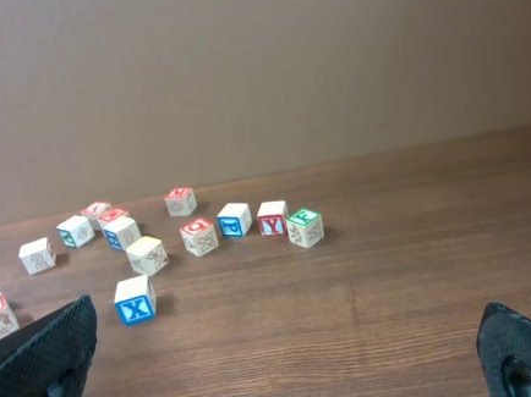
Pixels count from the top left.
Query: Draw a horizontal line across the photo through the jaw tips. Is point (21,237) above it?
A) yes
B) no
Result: A
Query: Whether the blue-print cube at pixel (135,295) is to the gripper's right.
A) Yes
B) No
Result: B
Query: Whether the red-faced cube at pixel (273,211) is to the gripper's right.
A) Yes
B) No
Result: B
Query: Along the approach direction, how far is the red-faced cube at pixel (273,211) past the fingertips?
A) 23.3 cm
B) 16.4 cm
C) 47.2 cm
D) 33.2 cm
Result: D
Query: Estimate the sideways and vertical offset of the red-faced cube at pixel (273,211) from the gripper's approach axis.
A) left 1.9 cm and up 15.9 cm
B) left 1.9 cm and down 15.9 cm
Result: B
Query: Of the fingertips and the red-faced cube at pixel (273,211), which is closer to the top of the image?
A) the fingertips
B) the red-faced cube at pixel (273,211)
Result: B
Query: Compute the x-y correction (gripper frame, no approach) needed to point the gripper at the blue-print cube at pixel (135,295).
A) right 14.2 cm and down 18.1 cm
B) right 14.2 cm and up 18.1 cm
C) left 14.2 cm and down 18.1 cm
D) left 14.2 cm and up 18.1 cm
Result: C
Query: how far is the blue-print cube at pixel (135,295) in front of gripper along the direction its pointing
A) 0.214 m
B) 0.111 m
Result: A
